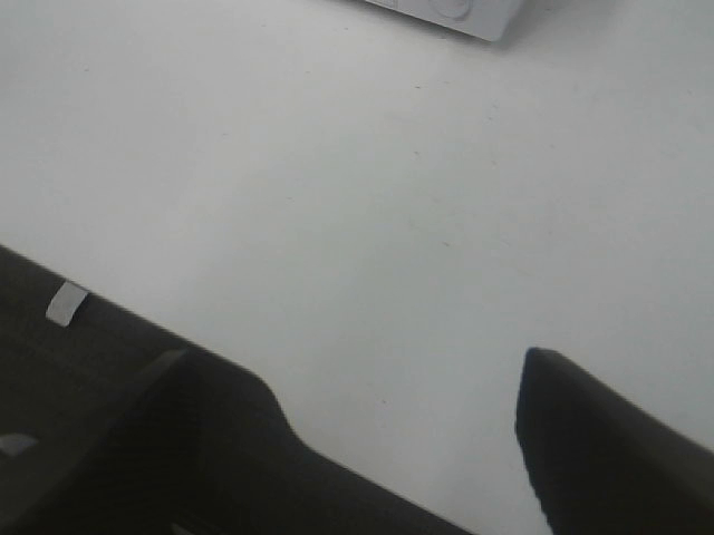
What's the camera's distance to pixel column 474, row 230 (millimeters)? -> 403 millimeters
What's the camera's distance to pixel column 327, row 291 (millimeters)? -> 390 millimeters
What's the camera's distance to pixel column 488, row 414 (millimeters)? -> 348 millimeters
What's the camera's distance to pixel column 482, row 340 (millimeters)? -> 369 millimeters
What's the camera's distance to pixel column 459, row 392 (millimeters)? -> 355 millimeters
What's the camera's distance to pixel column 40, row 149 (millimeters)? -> 458 millimeters
